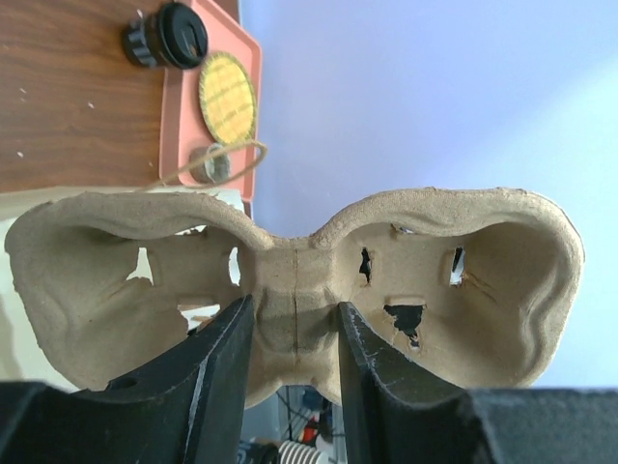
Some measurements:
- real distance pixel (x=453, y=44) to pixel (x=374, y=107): 18.5 centimetres
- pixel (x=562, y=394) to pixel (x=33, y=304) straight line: 16.5 centimetres
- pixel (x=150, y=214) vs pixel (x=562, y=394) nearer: pixel (x=562, y=394)
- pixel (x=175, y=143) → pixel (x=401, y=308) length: 53.8 centimetres
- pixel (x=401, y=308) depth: 18.6 centimetres
